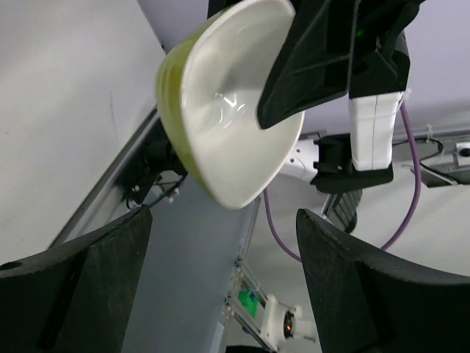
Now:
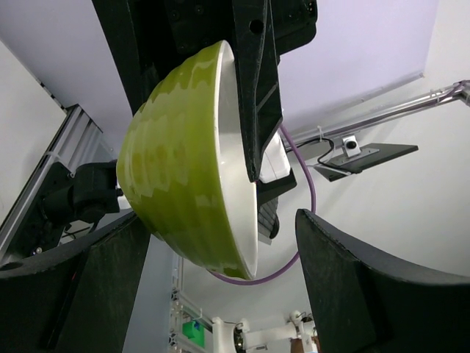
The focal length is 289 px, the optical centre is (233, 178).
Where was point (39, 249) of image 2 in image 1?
[136, 187]
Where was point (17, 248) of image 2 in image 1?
[122, 183]
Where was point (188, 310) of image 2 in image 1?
[247, 280]
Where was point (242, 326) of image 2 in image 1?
[295, 312]
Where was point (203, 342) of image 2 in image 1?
[254, 313]
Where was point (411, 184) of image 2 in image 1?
out of view
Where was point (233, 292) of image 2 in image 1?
[293, 279]
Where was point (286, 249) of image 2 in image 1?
hidden
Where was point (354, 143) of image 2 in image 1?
[469, 151]
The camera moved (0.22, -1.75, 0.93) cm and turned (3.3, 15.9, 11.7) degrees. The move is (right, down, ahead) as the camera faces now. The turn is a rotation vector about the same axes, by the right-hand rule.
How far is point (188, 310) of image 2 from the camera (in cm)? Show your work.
In image 1: (247, 280)
Lens distortion: small
Corrected for the turn = (247, 280) rotated by (-3.3, -15.9, -11.7) degrees = (189, 304)
Disparity in y = 304 - 310 = -6 px, too small to triangulate
Estimated depth ~ 88.9 cm
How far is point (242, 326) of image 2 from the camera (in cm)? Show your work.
In image 1: (295, 312)
Lens distortion: small
Corrected for the turn = (295, 312) rotated by (-3.3, -15.9, -11.7) degrees = (242, 321)
Disparity in y = 321 - 326 = -5 px, too small to triangulate
Estimated depth ~ 102.2 cm
